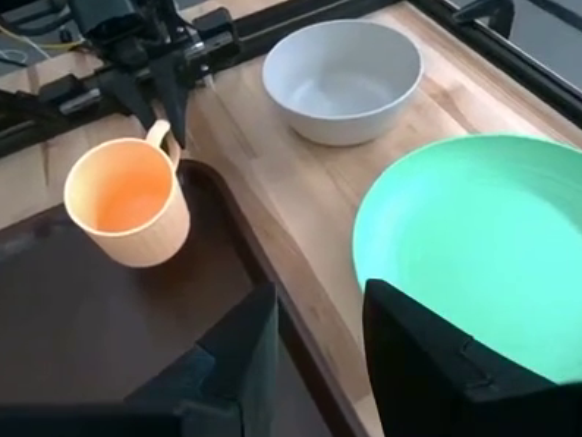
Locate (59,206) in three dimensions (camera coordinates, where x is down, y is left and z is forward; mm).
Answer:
(-13, 245, 489)

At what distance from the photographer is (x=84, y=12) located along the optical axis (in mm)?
359

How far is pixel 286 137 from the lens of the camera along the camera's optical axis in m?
0.55

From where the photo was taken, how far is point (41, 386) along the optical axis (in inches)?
15.33

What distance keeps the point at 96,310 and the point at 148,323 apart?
5.6 centimetres

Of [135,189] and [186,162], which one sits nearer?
[135,189]

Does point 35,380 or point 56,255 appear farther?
point 56,255

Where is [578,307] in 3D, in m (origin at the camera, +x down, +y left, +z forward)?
(0.070, -0.227, 0.382)

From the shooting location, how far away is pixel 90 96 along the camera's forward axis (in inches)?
16.88

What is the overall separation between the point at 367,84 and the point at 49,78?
0.45m

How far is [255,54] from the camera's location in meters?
0.65

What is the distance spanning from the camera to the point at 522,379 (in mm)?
63

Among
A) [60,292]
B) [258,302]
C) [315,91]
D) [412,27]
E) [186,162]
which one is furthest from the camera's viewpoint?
[412,27]

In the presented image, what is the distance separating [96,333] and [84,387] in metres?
0.05

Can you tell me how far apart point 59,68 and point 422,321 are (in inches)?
28.92

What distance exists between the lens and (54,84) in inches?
16.32

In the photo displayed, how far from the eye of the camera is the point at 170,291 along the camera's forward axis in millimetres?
435

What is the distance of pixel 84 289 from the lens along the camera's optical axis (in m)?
0.44

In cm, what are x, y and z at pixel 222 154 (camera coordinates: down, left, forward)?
(-7.3, 7.9, 53.8)

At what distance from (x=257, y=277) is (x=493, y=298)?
0.20 metres

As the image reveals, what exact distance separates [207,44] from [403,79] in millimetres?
223

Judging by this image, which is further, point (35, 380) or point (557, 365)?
point (35, 380)

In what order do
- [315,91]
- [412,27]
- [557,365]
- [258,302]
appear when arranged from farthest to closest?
[412,27] > [315,91] > [557,365] > [258,302]
